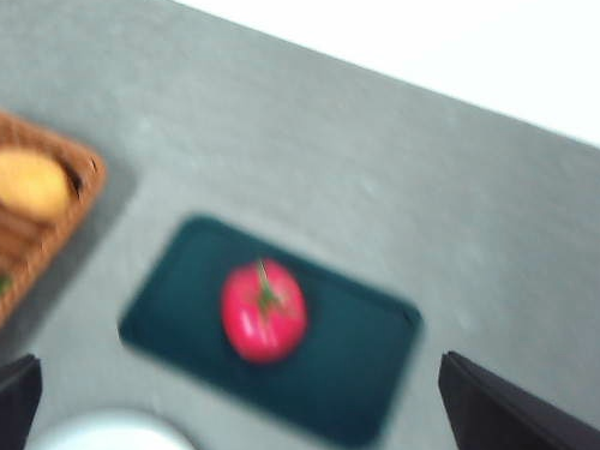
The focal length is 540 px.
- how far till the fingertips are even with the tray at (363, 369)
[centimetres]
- 32 centimetres.
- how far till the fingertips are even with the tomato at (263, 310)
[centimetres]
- 30 centimetres.
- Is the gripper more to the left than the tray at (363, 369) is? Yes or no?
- Yes.
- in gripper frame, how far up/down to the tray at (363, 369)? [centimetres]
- Down by 22 centimetres.
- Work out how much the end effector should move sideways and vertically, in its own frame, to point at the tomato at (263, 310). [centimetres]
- Right by 2 centimetres / down by 15 centimetres.
